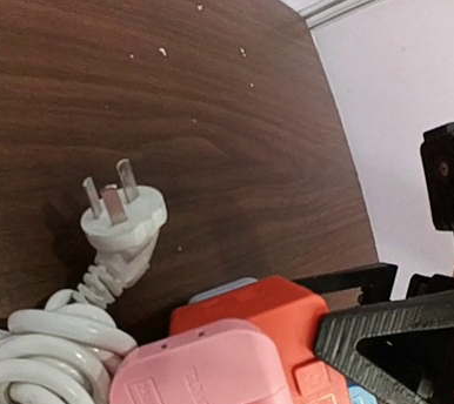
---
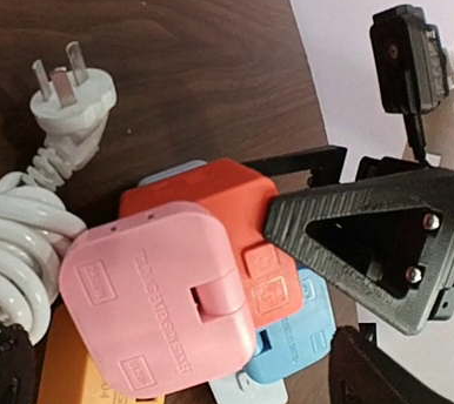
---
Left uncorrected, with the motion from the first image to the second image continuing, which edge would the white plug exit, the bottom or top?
top

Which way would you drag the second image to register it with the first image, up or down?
down

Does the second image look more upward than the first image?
no

